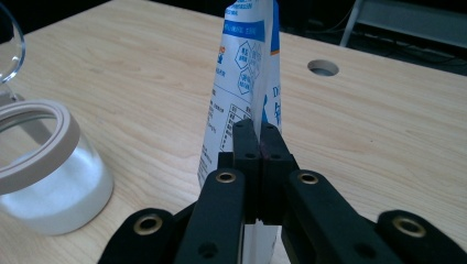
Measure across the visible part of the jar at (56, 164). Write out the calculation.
True size ≈ 11.1 cm
Endpoints: (56, 102), (56, 233)
Size in the image = 233 − 102 = 131 px
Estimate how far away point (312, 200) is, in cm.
6.3
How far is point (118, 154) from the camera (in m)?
0.271
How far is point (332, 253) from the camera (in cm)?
4.8
